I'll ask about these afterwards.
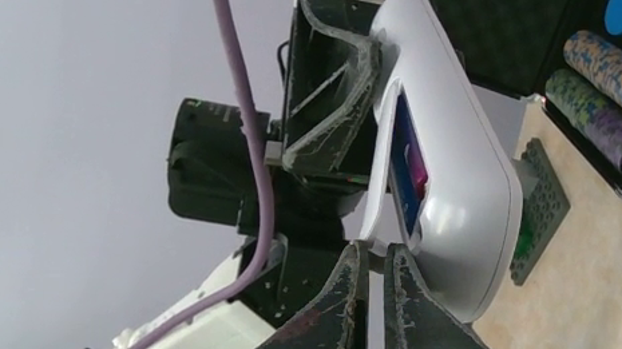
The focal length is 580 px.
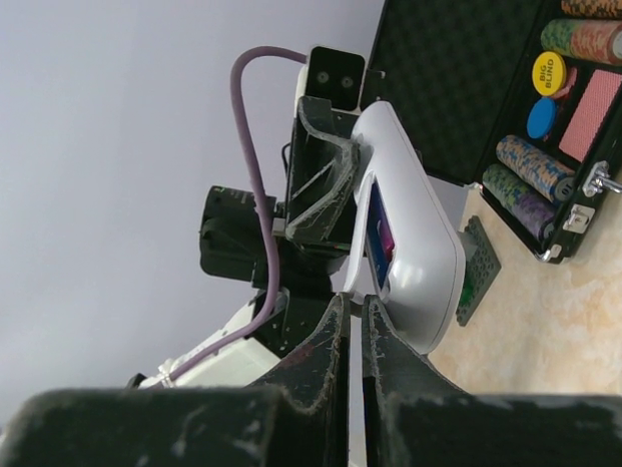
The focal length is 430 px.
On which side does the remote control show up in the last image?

right

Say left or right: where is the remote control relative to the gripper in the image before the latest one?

right

